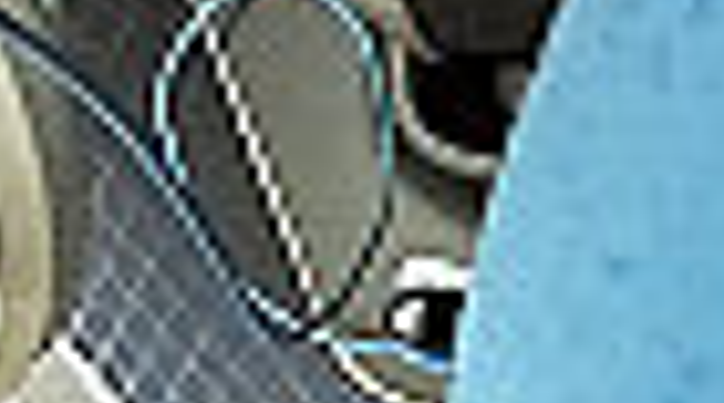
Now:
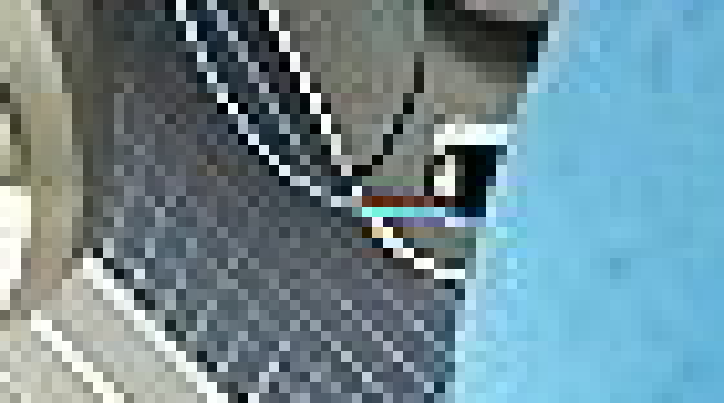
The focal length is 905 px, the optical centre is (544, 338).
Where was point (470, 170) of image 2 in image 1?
[432, 309]
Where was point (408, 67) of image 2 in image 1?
[378, 200]
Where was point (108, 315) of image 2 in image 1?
[74, 394]
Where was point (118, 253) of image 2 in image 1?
[86, 330]
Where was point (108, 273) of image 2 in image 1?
[74, 349]
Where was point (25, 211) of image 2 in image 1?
out of view
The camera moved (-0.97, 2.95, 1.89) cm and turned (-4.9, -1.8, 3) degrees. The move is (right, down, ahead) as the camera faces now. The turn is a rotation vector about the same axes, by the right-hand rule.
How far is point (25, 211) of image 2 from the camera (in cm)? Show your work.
Match in image 1: out of view, so can't triangulate
Depth ≈ 53.5 cm
